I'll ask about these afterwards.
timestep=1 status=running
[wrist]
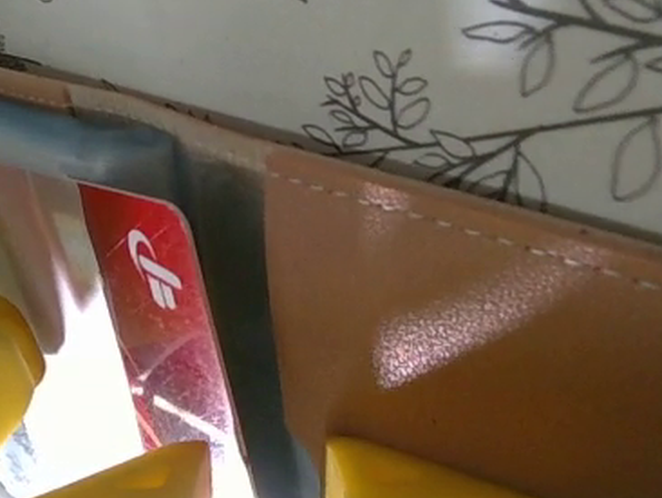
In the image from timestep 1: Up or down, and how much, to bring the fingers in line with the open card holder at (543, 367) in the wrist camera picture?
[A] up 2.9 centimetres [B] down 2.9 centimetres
[A] up 2.9 centimetres
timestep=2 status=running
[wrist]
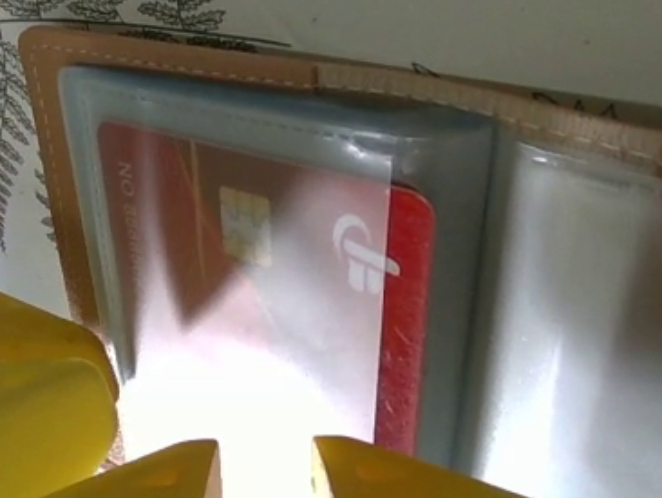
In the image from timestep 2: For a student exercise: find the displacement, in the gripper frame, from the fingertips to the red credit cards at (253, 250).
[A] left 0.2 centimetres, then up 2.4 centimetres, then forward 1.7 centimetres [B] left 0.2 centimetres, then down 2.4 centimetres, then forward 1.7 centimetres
[A] left 0.2 centimetres, then up 2.4 centimetres, then forward 1.7 centimetres
